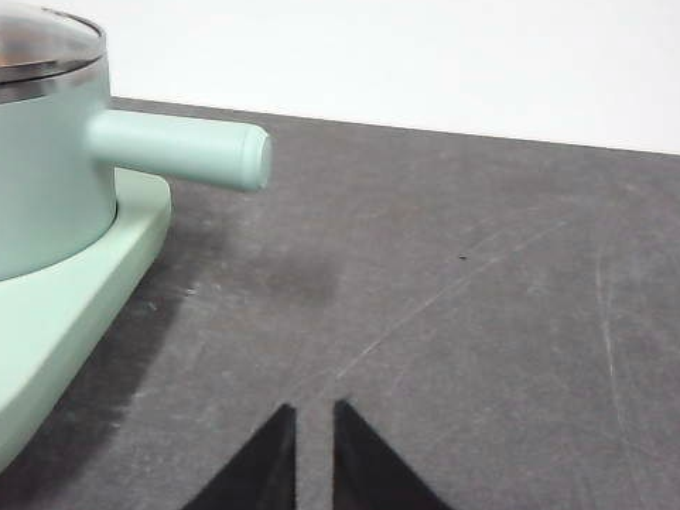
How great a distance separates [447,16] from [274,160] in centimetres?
23.6

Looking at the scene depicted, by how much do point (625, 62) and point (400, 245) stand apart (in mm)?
364

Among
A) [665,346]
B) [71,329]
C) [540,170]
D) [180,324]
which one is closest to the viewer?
[71,329]

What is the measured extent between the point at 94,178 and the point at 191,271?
0.116 m

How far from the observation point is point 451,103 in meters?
0.697

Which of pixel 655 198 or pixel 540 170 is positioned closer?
pixel 655 198

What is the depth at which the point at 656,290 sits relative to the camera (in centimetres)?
44.2

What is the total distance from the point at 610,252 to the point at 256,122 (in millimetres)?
380

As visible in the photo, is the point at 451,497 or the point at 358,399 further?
the point at 358,399

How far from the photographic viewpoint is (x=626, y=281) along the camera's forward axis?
0.448m

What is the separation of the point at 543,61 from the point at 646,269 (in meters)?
0.291

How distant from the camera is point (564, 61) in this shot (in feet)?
2.191

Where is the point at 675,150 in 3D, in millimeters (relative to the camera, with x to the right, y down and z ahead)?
(354, -111, 699)

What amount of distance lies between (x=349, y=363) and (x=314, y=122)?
417 millimetres

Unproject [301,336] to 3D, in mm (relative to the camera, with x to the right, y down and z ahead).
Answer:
(-22, 46, 358)

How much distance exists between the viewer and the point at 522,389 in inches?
13.26

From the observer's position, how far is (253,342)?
35.0 cm

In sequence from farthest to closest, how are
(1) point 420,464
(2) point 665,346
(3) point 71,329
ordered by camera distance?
(2) point 665,346
(1) point 420,464
(3) point 71,329

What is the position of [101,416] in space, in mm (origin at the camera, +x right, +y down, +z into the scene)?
(-111, 75, 290)

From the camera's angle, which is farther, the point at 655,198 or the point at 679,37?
the point at 679,37

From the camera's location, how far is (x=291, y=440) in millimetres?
109

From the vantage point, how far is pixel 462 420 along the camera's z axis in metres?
0.312

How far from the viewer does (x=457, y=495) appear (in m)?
0.272
